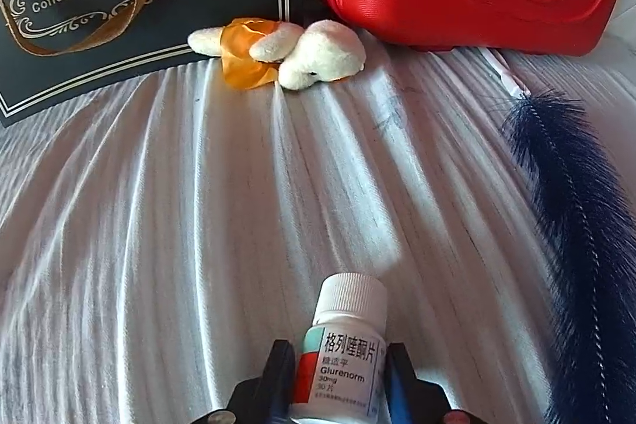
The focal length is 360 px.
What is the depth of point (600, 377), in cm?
12.2
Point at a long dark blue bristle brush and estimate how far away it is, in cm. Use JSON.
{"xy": [593, 275], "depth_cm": 14.8}
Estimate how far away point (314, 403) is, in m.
0.10
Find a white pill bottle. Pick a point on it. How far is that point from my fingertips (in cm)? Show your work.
Where the fingertips would meet: pixel (334, 355), depth ~ 13.1 cm
White pill bottle: pixel (342, 362), depth ~ 10.5 cm
Forward = object depth - fingertip depth = 10.5 - 13.1 = -2.6 cm
Right of the fingertips ~ 0.3 cm
Down from the fingertips ~ -0.4 cm
Straight-line distance = sqrt(forward**2 + right**2 + down**2) = sqrt((-2.6)**2 + 0.3**2 + (-0.4)**2) = 2.6 cm
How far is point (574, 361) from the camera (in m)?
0.13
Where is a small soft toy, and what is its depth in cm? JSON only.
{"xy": [301, 50], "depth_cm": 18.1}
